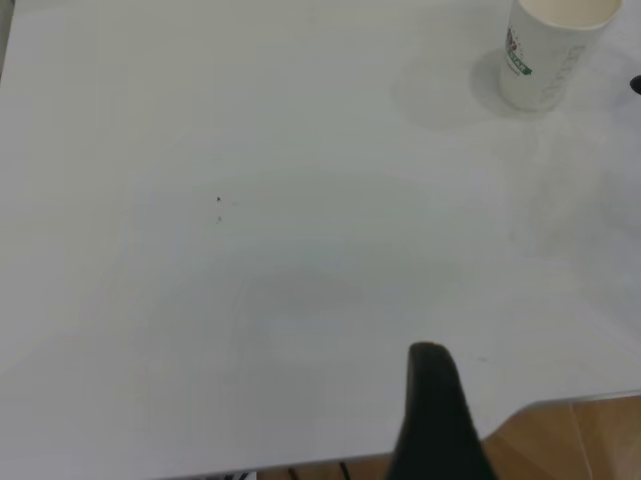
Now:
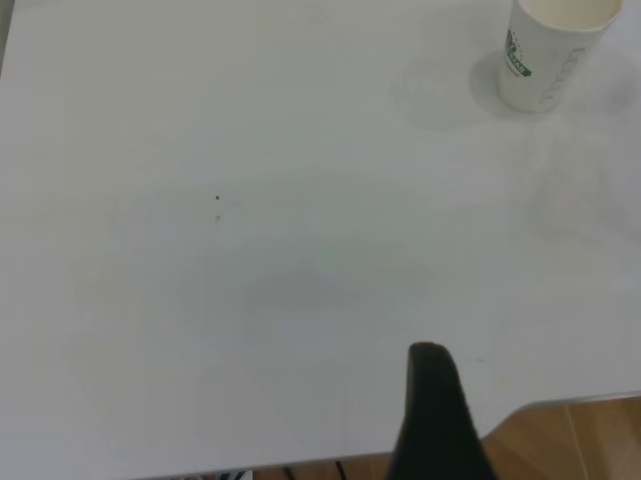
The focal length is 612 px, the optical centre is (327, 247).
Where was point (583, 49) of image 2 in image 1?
[583, 47]
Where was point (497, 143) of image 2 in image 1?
[498, 142]
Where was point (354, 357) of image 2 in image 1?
[356, 357]
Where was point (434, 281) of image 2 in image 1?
[436, 281]
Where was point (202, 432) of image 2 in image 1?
[205, 434]
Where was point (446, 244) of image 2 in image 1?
[447, 243]
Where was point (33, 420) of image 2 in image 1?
[36, 423]
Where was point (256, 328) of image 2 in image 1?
[258, 329]
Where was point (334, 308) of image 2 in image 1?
[335, 309]
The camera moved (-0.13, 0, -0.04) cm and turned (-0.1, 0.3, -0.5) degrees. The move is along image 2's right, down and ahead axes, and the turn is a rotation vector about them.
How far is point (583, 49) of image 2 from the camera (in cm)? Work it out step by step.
Match in image 1: (583, 47)
Lens distortion: small
Without the rotation = (583, 47) rotated by (0.1, -0.3, 0.5) degrees = (581, 48)
Parallax in x = 581 - 583 = -2 px, too small to triangulate
Estimated depth ~ 49.6 cm
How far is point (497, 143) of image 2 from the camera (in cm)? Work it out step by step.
Match in image 1: (498, 142)
Lens distortion: small
Without the rotation = (498, 142) rotated by (0.1, -0.3, 0.5) degrees = (496, 143)
Parallax in x = 496 - 497 = -1 px, too small to triangulate
Estimated depth ~ 58.1 cm
